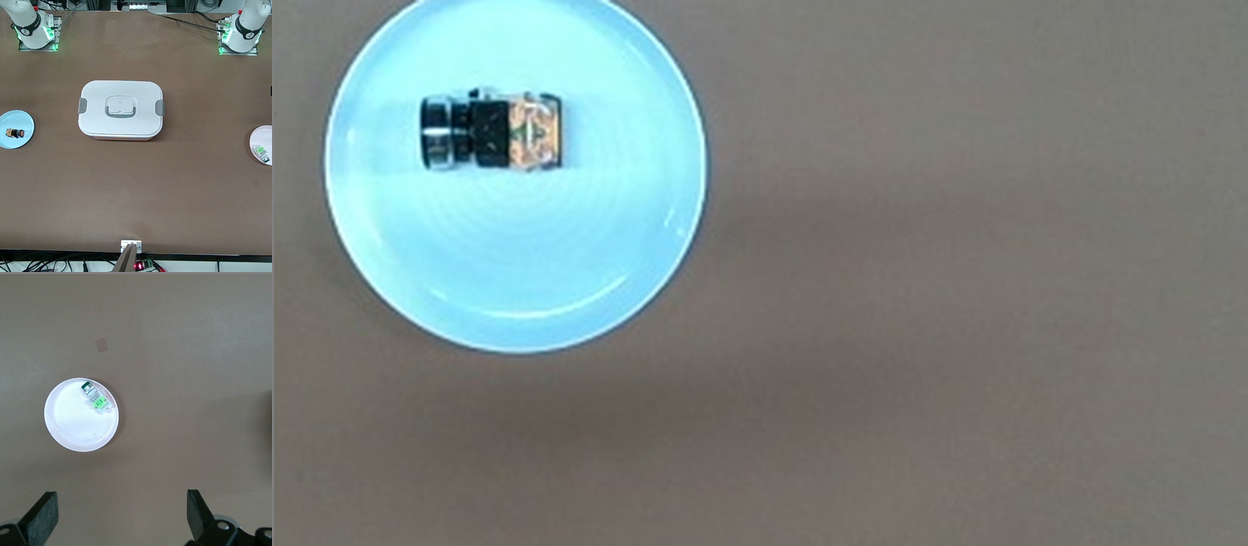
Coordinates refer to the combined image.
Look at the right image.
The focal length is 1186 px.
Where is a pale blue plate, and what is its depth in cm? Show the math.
Pixel: (532, 273)
Edges: (324, 164), (706, 164)
Span in the image = 706 − 324 = 382 px
Physical span ≈ 18.6 cm
Depth = focal length × physical span / span in the image = 1186 × 18.6 / 382 = 57.7 cm
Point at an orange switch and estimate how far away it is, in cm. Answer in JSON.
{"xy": [495, 129], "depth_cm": 56.0}
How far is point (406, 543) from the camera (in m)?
0.64
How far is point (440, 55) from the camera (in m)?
0.57
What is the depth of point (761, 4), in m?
0.57
